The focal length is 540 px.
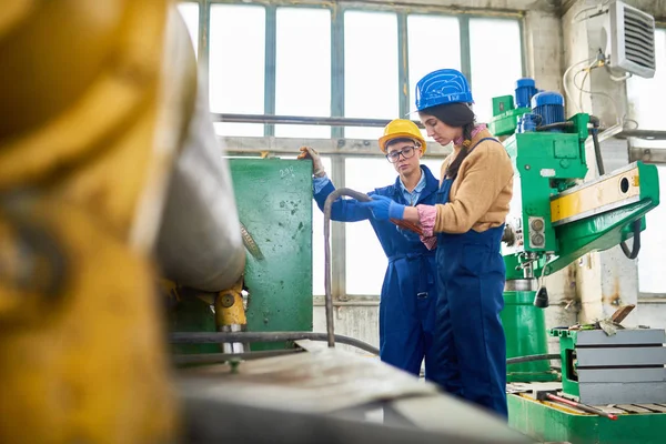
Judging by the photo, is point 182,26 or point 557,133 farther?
point 557,133

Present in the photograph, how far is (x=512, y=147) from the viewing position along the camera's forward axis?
2988mm

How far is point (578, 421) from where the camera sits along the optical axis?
2279 mm

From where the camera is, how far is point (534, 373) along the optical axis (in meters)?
3.25

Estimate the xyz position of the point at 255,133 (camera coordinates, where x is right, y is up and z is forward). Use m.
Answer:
(-0.77, 0.88, 5.32)

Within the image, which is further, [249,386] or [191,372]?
[191,372]

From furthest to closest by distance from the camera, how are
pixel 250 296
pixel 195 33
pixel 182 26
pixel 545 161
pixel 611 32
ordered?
pixel 195 33 → pixel 611 32 → pixel 545 161 → pixel 250 296 → pixel 182 26

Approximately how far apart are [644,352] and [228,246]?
2.29 m

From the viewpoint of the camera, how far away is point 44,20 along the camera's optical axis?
31 centimetres

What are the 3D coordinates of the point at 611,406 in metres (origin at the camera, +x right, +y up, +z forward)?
(1.27, -0.84, 2.44)

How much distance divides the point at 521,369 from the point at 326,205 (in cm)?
221

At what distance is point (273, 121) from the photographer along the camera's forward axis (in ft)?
9.22

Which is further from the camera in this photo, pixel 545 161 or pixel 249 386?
pixel 545 161

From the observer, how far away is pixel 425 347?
2.36 meters

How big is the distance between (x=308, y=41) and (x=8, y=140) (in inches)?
215

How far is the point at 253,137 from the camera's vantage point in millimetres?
5250

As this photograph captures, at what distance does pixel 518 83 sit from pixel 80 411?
3.54 metres

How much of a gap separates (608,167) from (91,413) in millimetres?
5841

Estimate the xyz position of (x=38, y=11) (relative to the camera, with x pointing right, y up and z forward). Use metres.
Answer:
(-0.17, 0.12, 0.30)

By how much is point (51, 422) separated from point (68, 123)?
170 millimetres

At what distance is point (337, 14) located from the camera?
5.52 meters

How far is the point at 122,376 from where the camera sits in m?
0.29

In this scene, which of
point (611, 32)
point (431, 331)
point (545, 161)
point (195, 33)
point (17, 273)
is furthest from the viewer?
point (195, 33)
